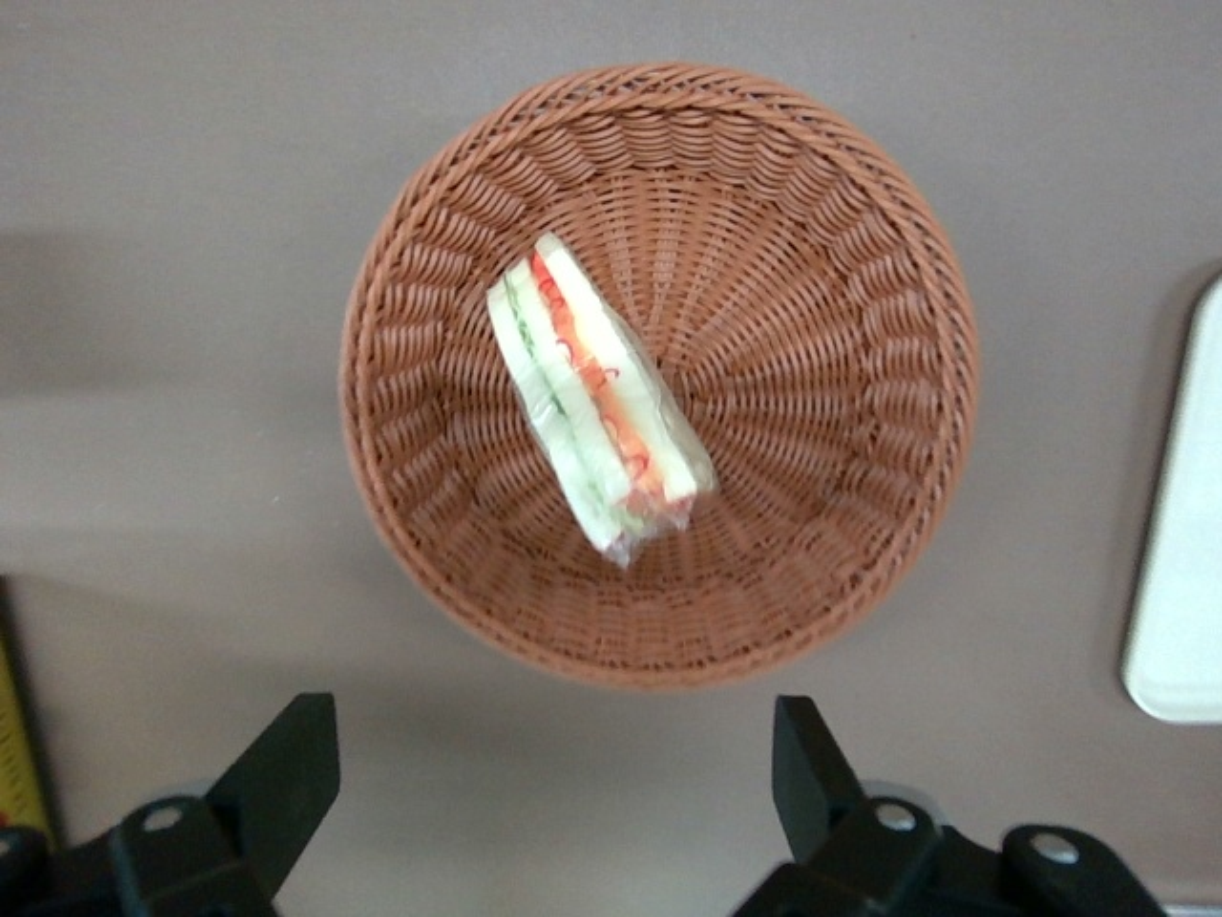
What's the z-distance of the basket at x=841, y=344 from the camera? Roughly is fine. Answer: 37 centimeters
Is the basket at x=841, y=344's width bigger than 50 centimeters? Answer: No
